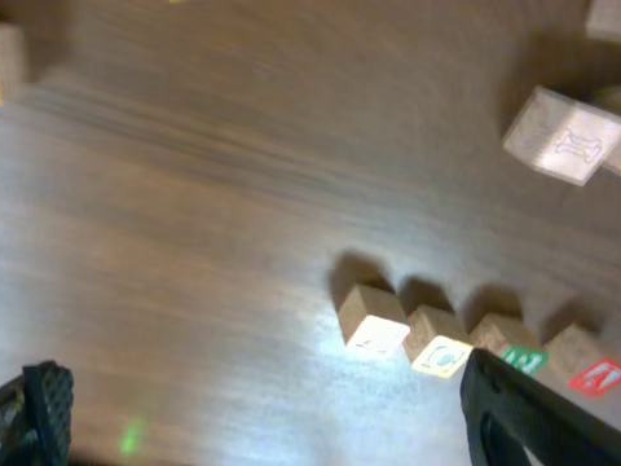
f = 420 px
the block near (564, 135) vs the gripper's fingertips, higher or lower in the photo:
higher
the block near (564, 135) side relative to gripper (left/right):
right
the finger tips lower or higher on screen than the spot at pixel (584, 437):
higher
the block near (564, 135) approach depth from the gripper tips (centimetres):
12.0
